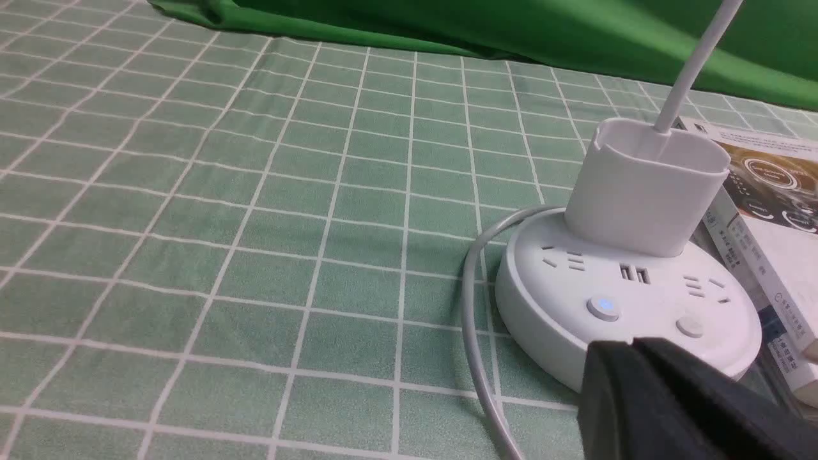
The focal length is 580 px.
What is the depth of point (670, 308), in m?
0.293
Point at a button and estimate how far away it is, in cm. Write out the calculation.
Location: (603, 308)
Edges: (588, 301), (618, 315)
Size in the image = sqrt((618 - 588)^2 + (315 - 301)^2) = 33 px
Physical size ≈ 1.5 cm
Depth = focal length * physical size / size in the image = 580 * 1.5 / 33 = 26.4 cm
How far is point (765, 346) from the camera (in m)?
0.306
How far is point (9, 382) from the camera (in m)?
0.243
